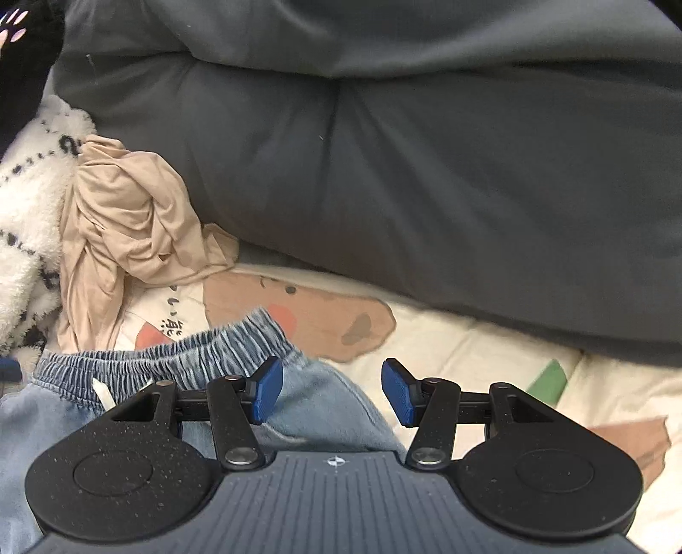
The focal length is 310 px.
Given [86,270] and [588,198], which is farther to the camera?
[86,270]

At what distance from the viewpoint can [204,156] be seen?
0.293 metres

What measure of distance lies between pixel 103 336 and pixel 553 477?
14.65 inches

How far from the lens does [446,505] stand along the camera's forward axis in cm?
4.4

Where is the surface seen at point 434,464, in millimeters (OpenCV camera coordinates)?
(20, 35, 55)

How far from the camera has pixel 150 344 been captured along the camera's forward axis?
0.282m

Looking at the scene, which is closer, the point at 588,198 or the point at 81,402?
the point at 588,198

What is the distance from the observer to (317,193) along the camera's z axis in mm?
284

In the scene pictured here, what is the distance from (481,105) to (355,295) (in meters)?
0.206

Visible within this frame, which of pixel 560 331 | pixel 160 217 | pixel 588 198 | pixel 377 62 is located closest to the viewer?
pixel 588 198

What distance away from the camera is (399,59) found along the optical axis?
178 mm

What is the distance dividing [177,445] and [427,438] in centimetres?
5.5

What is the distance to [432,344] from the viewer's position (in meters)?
0.270

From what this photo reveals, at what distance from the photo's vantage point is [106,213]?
10.68 inches

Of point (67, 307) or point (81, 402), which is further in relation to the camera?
point (67, 307)

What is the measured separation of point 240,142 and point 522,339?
33.1cm

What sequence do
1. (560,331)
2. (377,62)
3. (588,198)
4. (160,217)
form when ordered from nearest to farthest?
(588,198) → (377,62) → (560,331) → (160,217)

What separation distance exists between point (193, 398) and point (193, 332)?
0.233 m

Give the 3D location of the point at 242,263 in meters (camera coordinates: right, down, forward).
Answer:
(-0.104, -0.031, 0.344)

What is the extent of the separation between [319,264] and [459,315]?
0.149 m

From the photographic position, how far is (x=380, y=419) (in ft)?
0.613

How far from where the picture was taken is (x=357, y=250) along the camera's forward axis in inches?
11.96

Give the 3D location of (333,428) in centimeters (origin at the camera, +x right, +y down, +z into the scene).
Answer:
(-0.2, 8.5, 18.6)
